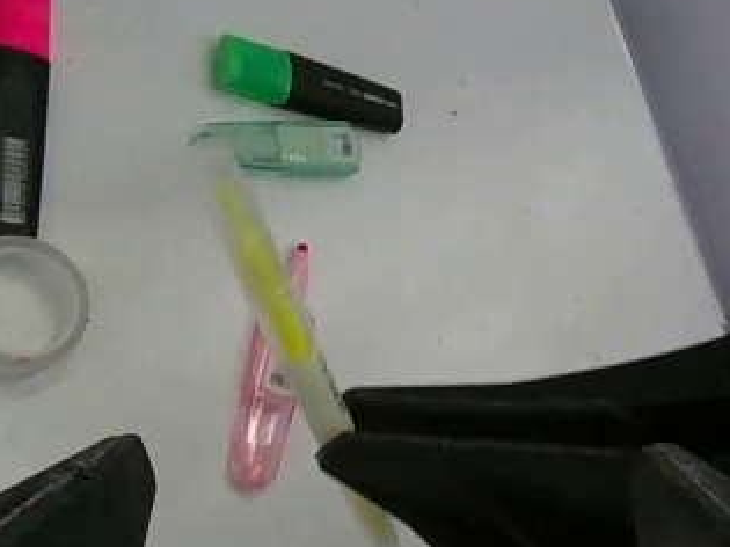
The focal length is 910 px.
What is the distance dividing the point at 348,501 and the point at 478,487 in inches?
9.27

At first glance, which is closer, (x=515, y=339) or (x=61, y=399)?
(x=61, y=399)

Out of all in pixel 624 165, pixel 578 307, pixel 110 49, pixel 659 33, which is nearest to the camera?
pixel 110 49

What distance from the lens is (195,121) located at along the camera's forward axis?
42.2cm

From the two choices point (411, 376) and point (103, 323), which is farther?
point (411, 376)

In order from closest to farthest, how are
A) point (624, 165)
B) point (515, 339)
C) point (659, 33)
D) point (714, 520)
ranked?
point (714, 520) < point (515, 339) < point (624, 165) < point (659, 33)

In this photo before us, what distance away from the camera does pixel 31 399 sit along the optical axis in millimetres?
352

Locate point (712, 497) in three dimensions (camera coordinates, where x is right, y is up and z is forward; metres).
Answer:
(0.044, -0.028, 0.110)

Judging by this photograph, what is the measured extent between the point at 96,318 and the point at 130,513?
0.795 feet

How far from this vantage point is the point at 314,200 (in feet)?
1.490

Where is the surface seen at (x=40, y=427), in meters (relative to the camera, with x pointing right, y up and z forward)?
(-0.124, -0.059, 0.351)

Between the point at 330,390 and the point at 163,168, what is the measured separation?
0.723 ft

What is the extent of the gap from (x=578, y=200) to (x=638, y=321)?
92 millimetres

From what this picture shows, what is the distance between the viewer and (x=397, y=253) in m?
0.480

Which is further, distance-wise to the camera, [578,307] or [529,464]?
[578,307]

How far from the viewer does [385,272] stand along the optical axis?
1.552 feet

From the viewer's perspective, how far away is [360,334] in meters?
0.455

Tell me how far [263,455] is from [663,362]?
0.232 meters

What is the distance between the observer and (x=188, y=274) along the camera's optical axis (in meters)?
0.404

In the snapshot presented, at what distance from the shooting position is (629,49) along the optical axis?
27.55 inches

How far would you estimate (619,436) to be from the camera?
20.8 cm

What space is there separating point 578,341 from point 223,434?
25.2 cm

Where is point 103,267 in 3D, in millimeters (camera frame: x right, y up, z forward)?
(-107, 2, 381)
